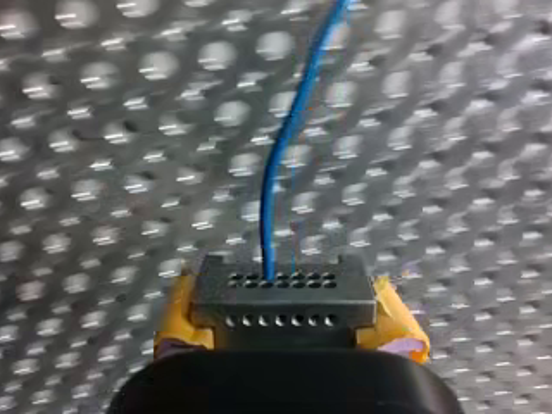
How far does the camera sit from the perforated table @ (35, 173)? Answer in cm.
Approximately 19.3 cm.
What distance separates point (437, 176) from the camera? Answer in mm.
Approximately 202 mm.
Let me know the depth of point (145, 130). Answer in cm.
Approximately 18.8 cm.
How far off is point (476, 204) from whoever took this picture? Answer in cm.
Approximately 20.8 cm.
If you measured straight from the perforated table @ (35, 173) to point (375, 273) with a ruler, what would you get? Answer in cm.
Approximately 14.1 cm.
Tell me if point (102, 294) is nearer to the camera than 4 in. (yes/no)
No.
